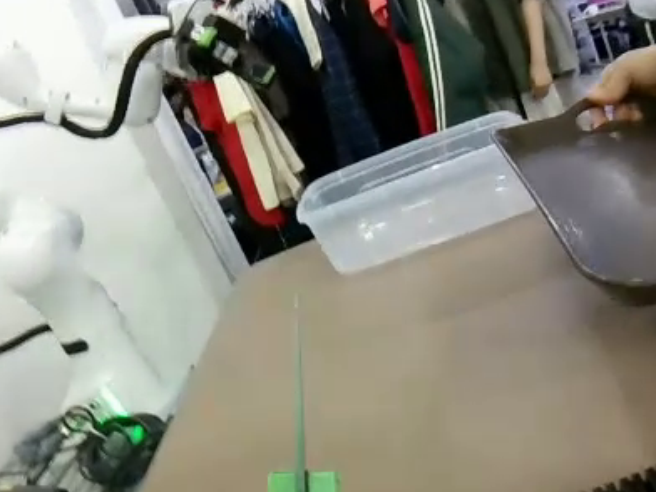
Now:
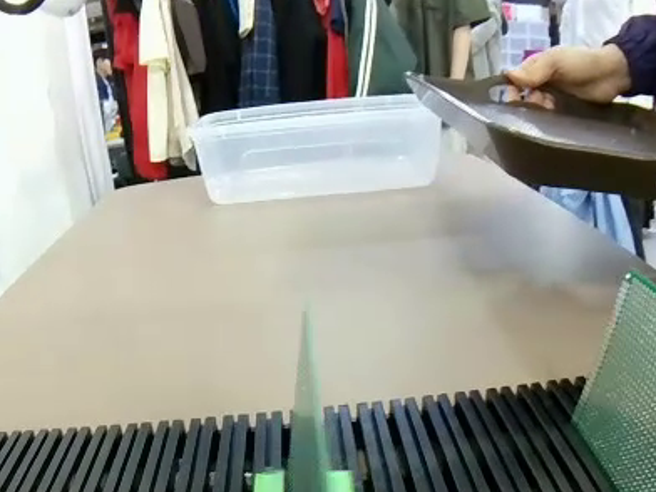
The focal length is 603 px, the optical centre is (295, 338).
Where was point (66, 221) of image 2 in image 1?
[199, 287]
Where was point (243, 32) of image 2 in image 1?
[316, 65]
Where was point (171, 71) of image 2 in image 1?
[259, 120]
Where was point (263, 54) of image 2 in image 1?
[341, 81]
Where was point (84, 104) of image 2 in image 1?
[184, 170]
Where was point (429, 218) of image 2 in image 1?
[543, 252]
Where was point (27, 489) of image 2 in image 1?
out of view
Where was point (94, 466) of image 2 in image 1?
out of view
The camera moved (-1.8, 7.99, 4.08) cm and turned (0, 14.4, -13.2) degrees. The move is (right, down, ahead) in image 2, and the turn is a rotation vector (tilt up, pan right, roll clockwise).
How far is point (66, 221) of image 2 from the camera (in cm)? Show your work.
Same point in image 1: (199, 287)
Lens distortion: too large to triangulate
Estimated depth ≈ 186.8 cm
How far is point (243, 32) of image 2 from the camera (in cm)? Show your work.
Same point in image 1: (316, 65)
Lens distortion: too large to triangulate
Estimated depth ≈ 174.3 cm
